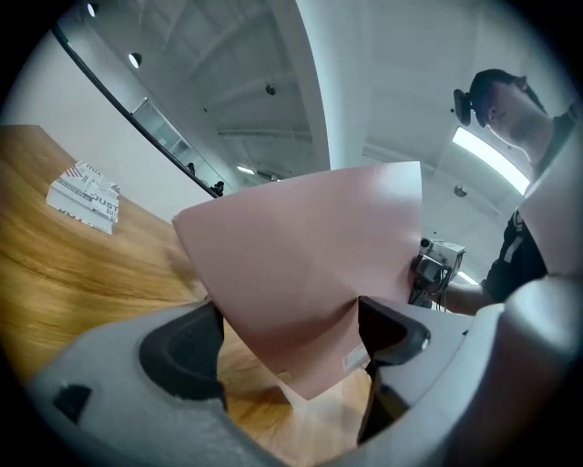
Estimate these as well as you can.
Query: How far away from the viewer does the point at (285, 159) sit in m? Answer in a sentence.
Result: I'd say 4.16 metres.
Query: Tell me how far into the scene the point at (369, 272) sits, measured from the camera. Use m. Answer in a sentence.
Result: Its depth is about 0.09 metres.
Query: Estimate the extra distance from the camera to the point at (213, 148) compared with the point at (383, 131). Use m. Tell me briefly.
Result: by 3.18 metres
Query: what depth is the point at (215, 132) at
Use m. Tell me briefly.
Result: About 4.69 metres from the camera.
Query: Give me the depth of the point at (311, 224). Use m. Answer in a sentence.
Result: The depth is 0.08 metres.
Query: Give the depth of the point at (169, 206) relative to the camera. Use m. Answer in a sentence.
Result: That's 0.48 metres.
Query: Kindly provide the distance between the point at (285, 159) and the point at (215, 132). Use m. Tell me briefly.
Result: Close to 3.63 metres.
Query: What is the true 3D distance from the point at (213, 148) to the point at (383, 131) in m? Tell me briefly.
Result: About 6.27 metres apart.
